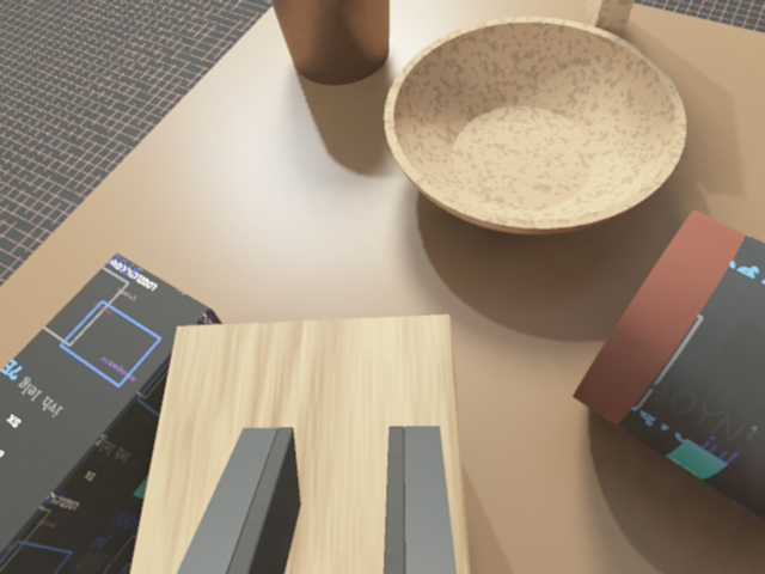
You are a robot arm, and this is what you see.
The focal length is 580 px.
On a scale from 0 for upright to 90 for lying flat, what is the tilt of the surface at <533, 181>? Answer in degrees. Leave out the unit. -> 90
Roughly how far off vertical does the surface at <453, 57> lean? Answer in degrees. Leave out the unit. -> 33
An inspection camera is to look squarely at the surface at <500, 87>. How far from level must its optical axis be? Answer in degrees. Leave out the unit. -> 54
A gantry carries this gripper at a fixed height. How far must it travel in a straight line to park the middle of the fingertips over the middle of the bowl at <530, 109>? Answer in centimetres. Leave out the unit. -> 17.0
